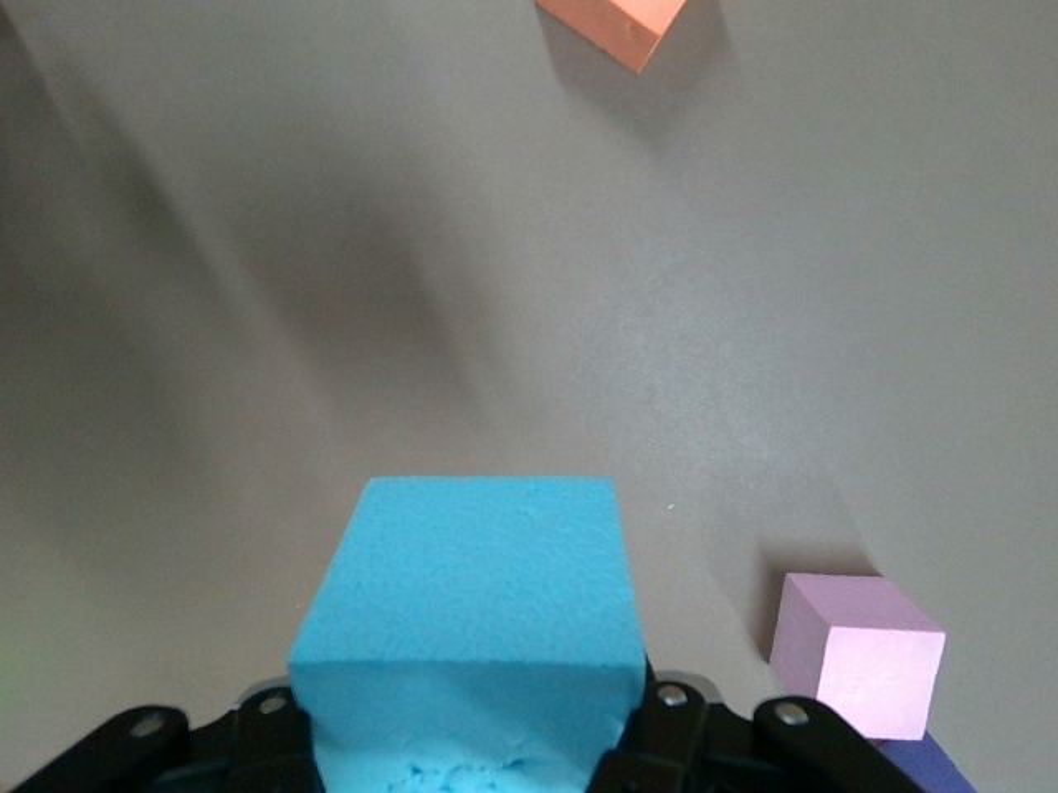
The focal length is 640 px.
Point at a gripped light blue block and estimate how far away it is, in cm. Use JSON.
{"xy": [468, 656], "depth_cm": 10.5}
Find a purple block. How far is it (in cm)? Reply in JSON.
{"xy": [857, 648], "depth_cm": 31.9}
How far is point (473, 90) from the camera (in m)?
0.316
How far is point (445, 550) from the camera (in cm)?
13.1
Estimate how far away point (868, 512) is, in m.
0.364
